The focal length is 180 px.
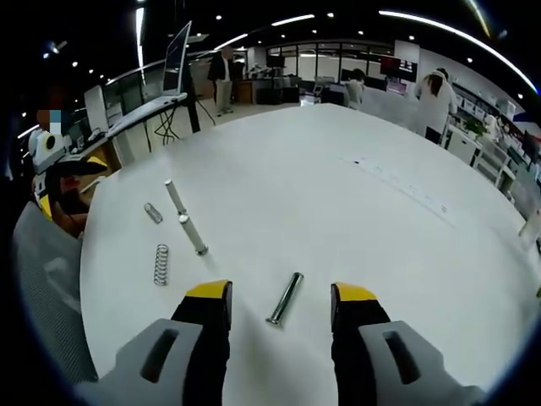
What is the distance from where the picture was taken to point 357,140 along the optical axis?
0.46 metres

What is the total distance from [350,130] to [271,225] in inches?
18.55

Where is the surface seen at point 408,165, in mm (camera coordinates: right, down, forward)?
(339, -107, 364)

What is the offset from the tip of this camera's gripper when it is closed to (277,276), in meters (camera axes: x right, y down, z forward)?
(-0.004, 0.011, 0.052)

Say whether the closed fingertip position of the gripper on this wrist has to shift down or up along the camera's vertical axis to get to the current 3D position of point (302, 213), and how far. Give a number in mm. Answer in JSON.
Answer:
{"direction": "up", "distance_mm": 52}

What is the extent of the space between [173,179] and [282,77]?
5480 mm

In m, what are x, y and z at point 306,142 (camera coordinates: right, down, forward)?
(0.073, -0.162, 0.428)

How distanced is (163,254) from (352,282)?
23.1 centimetres

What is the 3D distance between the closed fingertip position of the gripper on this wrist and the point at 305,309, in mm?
49

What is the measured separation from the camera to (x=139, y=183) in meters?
0.32

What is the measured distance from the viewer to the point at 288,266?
0.19 m

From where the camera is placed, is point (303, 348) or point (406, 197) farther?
point (406, 197)

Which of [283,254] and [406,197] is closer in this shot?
[283,254]

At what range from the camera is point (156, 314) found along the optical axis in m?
0.13

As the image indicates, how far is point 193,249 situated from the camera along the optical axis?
7.91 inches

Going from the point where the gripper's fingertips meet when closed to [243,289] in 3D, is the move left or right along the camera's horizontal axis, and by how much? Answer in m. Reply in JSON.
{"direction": "left", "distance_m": 0.038}

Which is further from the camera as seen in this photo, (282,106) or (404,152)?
(282,106)

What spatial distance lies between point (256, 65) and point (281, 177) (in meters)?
5.76

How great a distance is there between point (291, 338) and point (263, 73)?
18.839 ft

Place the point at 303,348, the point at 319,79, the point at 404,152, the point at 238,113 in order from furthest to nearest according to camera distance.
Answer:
the point at 319,79
the point at 238,113
the point at 404,152
the point at 303,348

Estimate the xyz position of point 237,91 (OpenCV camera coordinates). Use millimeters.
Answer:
(-1137, -3312, 4311)

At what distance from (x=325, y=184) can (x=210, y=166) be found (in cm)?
23.5

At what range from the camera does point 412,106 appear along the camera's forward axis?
0.74 metres

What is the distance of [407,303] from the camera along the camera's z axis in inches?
5.40

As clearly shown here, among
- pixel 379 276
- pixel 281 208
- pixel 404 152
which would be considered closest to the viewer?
pixel 379 276

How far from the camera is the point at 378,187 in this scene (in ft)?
0.95

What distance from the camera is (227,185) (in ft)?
0.97
